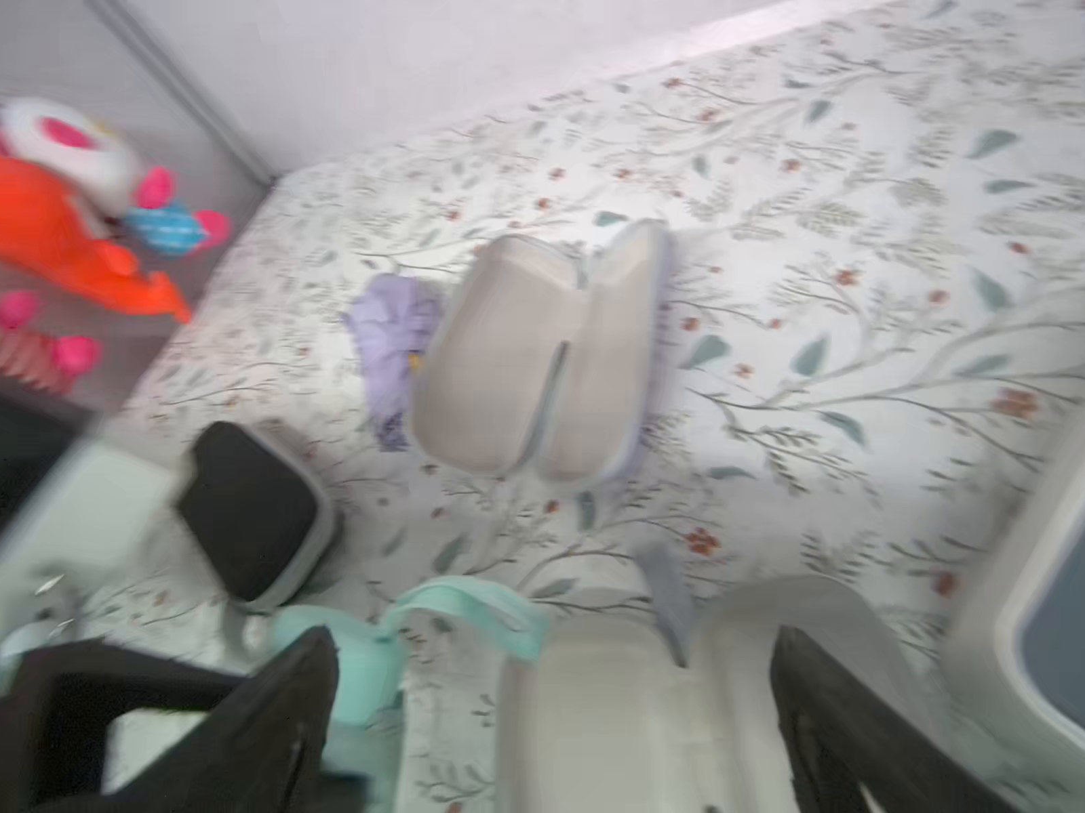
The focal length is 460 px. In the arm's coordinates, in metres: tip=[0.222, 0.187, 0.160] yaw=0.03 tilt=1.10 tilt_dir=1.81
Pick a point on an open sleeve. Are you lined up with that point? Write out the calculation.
Open sleeve: pixel (635, 703)
Spot straight below the gripper: (682, 698)
Error right in the picture ≈ -0.022 m
Error up in the picture ≈ -0.002 m
Picture right, in the arm's axes = (cos(yaw), sin(yaw)) = (cos(0.03), sin(0.03)) = (1.000, 0.030)
Picture up, in the arm's axes = (-sin(yaw), cos(yaw)) = (-0.030, 1.000)
Move = error right × picture right + error up × picture up = -0.022 × (1.000, 0.030) + (-0.002) × (-0.030, 1.000) = (-0.022, -0.003) m
Goal = tip + move = (0.222, 0.187) + (-0.022, -0.003) = (0.200, 0.184) m
Distance to move = √((-0.022)² + (-0.003)²) = 0.022 m
Lined up (within 0.02 m)? 0.022 ≥ 0.02, so no
